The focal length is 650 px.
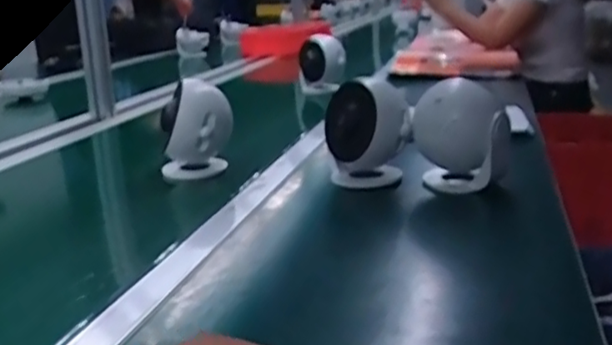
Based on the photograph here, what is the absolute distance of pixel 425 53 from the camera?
202.7cm

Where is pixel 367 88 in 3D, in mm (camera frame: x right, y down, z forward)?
(76, -103, 806)

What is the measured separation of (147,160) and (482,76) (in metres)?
0.843

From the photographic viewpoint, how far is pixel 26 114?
5.186ft

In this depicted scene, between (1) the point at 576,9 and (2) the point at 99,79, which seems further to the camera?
(1) the point at 576,9

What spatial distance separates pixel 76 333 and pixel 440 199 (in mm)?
428

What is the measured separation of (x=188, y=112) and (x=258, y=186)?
13.4cm

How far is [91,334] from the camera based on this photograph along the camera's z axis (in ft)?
1.622

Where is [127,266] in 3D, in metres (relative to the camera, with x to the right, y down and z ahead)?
(-0.385, 0.202, 1.413)

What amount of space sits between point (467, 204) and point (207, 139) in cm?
34.6

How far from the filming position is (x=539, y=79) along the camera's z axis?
6.890 feet

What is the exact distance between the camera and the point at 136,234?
1412mm

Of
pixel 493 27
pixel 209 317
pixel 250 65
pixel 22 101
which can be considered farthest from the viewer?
pixel 250 65

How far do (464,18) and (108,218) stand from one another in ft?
4.145

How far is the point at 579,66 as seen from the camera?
187.9cm

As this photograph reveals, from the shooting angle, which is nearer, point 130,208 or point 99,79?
point 99,79

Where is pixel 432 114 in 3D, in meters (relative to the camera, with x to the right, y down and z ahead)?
(0.149, -0.069, 0.773)

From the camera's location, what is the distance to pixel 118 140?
52.15 inches

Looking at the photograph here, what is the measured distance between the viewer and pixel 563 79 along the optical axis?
1992mm

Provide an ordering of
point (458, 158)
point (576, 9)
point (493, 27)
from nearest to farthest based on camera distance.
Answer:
1. point (458, 158)
2. point (576, 9)
3. point (493, 27)

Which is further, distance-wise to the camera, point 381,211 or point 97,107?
point 97,107

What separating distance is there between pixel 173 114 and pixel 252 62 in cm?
137.2

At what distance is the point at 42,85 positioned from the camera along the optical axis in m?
1.548
